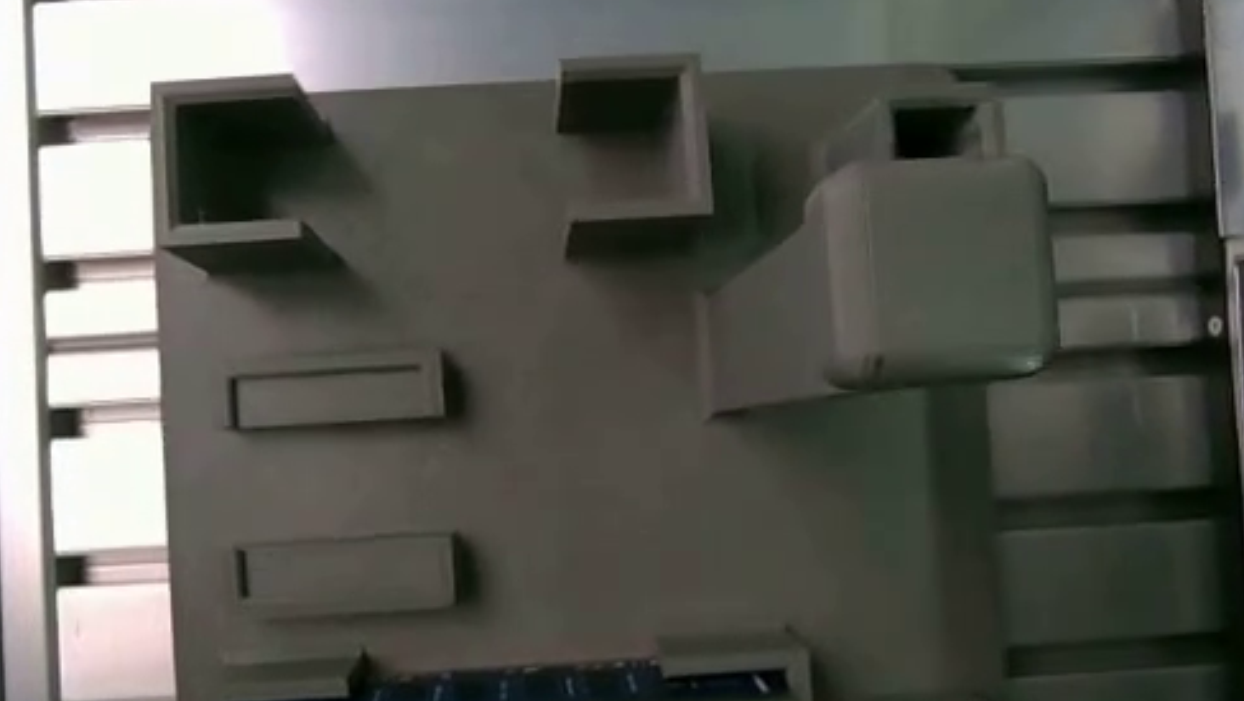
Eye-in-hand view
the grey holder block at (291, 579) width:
1.9 centimetres.
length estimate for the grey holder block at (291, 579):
5.4 centimetres.
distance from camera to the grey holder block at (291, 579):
25.4 centimetres.
